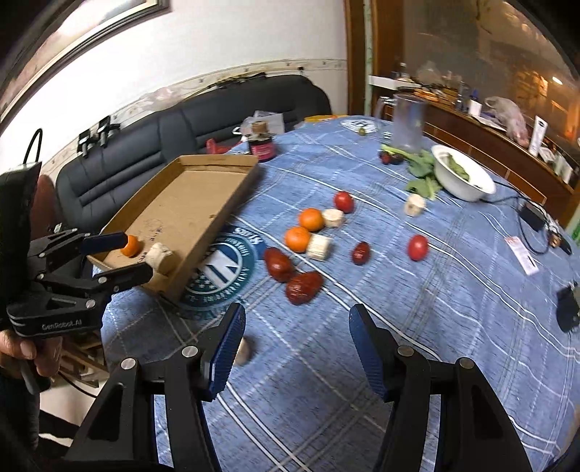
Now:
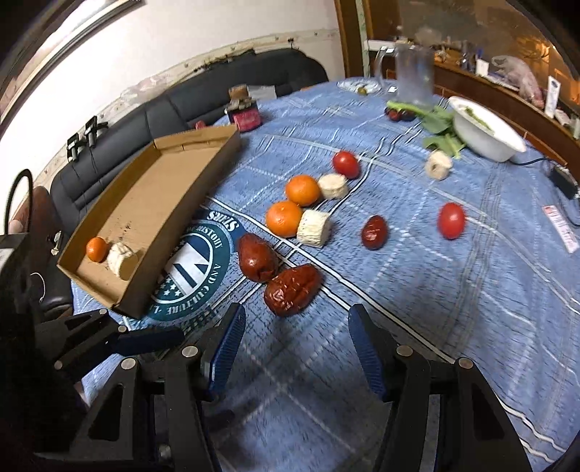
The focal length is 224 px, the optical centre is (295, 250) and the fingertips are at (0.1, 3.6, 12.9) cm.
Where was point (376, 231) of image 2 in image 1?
[362, 252]
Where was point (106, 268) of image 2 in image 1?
[140, 263]
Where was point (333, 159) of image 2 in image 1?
[334, 197]
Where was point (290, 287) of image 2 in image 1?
[303, 284]
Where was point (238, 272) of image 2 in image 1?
[263, 274]
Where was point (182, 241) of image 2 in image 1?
[213, 248]
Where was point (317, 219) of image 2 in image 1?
[321, 241]
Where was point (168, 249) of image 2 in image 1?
[202, 253]
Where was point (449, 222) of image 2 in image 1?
[416, 248]
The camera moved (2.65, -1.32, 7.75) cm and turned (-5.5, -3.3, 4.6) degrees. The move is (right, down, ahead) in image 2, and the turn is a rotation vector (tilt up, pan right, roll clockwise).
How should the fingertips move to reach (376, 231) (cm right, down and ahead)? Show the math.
Same point in image 1: (362, 252)
Lens distortion: small
Without the rotation = (362, 252) rotated by (5.5, 3.3, -4.6) degrees = (376, 224)
Parallax in y = 224 - 231 = -7 px, too small to triangulate
Depth: about 16.9 cm
Right of the camera: about 6.4 cm
Down from the camera: about -1.5 cm
From the fingertips = (right, down, depth) - fingertips = (6.4, -1.5, 16.9) - (0.1, 3.6, 12.9) = (6.3, -5.1, 4.0) cm
If I closed now, would that point be between the fingertips? no
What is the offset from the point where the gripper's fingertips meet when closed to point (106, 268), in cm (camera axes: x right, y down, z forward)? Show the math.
Same point in image 1: (140, 263)
Lens distortion: too large to triangulate
Depth: about 20.8 cm
Right of the camera: about -23.9 cm
Down from the camera: about 2.4 cm
From the fingertips = (right, down, depth) - fingertips = (-23.9, 2.4, 20.8) - (0.1, 3.6, 12.9) = (-24.0, -1.2, 7.9) cm
If I closed now, would that point be between the fingertips? no
